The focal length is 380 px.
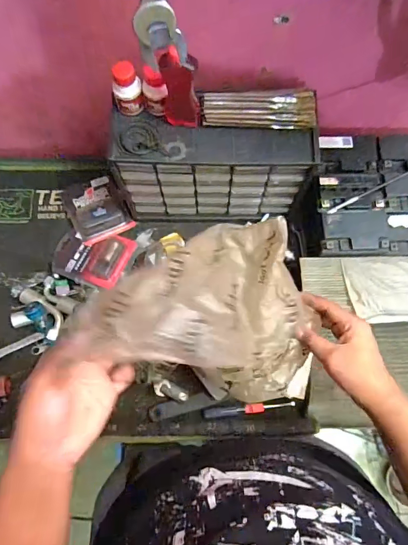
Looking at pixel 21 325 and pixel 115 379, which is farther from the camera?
pixel 21 325

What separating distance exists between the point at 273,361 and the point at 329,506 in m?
0.196

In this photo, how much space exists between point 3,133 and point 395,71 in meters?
0.700

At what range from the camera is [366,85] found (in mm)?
586

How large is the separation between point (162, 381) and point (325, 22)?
22.09 inches

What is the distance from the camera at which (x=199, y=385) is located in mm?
642

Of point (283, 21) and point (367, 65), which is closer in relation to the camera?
point (283, 21)

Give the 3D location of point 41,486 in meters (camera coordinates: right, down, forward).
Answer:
(-0.142, 0.187, 0.335)

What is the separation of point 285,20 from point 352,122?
0.224m

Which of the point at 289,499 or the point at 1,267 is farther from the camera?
the point at 1,267

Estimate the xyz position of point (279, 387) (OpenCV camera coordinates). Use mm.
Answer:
(95, 146, 482)

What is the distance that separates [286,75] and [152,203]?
29.0 centimetres

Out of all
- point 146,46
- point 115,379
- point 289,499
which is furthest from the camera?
point 115,379

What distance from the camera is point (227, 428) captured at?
24.08 inches

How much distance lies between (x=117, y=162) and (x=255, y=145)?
19.8cm

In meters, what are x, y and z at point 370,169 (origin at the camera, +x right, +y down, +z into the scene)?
(0.288, -0.177, 0.660)

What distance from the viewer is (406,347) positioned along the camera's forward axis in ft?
2.200

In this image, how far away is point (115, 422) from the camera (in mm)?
612

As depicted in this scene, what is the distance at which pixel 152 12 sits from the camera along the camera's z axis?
330mm

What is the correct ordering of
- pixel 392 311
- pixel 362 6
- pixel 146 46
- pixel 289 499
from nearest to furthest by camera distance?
pixel 289 499, pixel 146 46, pixel 362 6, pixel 392 311

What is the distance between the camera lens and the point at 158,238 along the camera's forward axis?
2.349 feet

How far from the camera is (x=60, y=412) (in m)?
0.346

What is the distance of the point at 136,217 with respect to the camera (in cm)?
69.0
